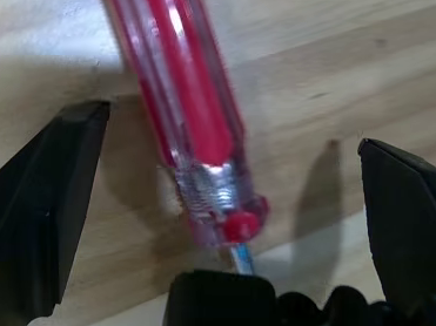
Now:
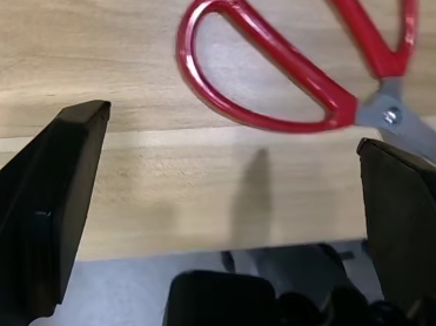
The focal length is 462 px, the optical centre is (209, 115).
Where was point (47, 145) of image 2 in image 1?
on the gripper
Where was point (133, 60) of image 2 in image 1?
out of view
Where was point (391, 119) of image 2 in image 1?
out of view
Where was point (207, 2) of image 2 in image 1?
out of view
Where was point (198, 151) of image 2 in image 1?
out of view
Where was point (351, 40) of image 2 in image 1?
out of view
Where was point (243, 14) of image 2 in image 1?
out of view
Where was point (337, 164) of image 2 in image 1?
out of view
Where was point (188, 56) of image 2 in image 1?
out of view
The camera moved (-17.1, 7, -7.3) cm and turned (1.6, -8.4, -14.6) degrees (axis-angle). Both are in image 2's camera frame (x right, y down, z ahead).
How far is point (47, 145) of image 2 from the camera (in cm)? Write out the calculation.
In image 1: it moves with the camera, so can't triangulate
Depth by eye ~ 9.7 cm
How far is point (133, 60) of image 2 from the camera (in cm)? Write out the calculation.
In image 1: out of view, so can't triangulate
Depth by eye ~ 19.1 cm
